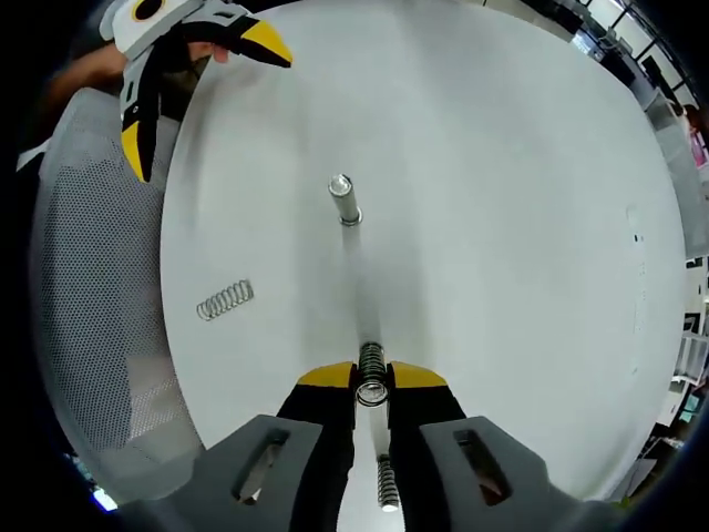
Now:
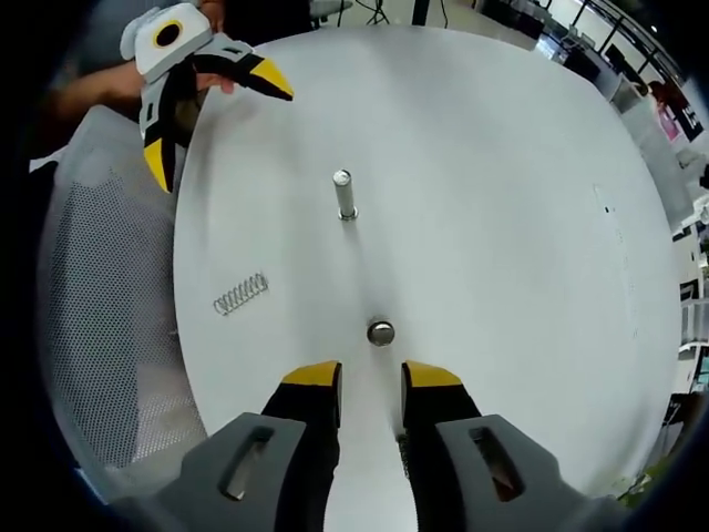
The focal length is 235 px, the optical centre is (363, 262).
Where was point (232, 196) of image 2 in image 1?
[221, 180]
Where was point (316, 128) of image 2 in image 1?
[326, 99]
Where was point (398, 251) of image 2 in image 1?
[410, 268]
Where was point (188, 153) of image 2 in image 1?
[182, 127]
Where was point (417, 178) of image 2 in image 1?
[444, 176]
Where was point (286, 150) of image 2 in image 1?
[287, 125]
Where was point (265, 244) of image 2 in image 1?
[254, 243]
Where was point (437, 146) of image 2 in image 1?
[472, 137]
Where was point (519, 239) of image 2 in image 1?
[550, 266]
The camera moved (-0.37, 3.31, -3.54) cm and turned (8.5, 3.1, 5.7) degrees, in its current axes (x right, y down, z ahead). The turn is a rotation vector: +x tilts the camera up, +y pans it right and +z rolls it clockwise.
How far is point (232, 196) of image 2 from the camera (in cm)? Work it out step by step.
Same point in image 1: (221, 180)
Lens distortion: too large to triangulate
Depth by eye ≈ 20.0 cm
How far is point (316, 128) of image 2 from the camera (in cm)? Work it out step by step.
Same point in image 1: (326, 99)
Lens distortion: too large to triangulate
Depth by eye ≈ 21.9 cm
